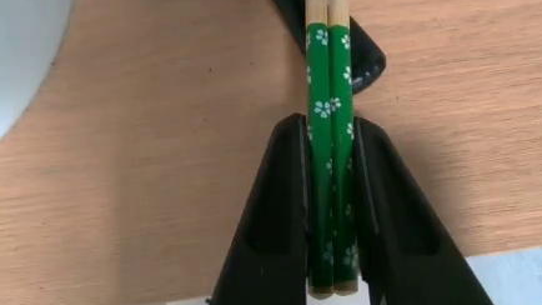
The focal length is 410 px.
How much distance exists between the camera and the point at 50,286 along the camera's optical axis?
150 millimetres

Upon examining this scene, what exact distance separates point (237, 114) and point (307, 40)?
38 millimetres

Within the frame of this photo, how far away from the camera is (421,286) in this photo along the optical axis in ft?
0.26

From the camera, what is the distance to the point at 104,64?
0.16 meters

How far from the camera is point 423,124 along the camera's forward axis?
0.15m

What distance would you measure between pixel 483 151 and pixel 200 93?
107 mm

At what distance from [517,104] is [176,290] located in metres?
0.14

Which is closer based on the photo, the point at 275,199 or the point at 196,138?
the point at 275,199

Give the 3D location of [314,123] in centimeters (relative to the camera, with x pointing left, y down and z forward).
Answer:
(-1.4, -0.9, 12.6)

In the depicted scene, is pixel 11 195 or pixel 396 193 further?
pixel 11 195

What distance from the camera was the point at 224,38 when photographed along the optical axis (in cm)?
15.9

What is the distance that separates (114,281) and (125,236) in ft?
0.05

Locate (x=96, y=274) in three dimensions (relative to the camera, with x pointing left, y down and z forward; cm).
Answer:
(6.1, 4.3, 14.9)

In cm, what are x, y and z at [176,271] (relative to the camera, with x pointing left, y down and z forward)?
(3.3, 4.2, 14.7)

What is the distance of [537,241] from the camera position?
0.14 meters

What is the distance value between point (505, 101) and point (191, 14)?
0.410ft

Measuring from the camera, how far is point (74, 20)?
0.16 meters

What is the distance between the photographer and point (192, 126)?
153 mm

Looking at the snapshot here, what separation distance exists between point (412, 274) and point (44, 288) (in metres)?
0.13

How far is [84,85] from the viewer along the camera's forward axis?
0.16 metres

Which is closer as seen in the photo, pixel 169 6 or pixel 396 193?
pixel 396 193
